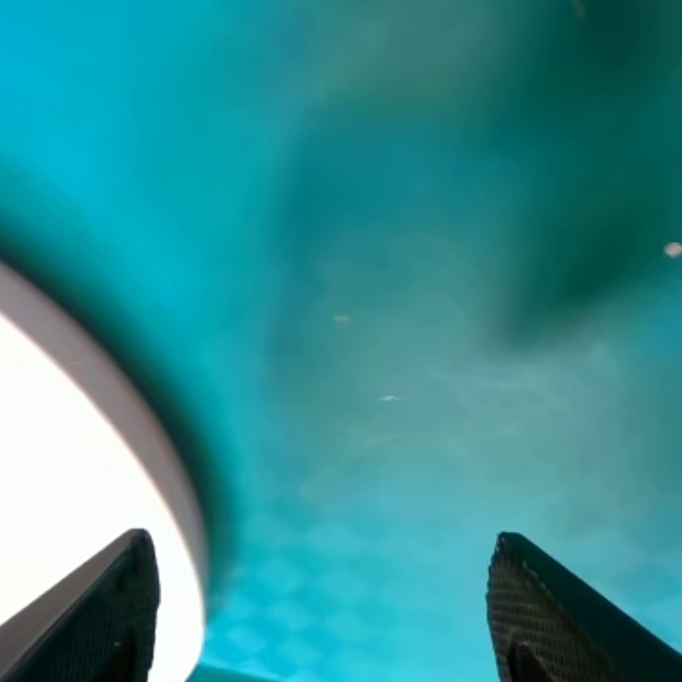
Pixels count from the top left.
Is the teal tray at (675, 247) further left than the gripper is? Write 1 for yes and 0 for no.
0
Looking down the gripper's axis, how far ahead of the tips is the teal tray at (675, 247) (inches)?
about 0.9 inches
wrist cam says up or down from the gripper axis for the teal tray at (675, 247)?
up
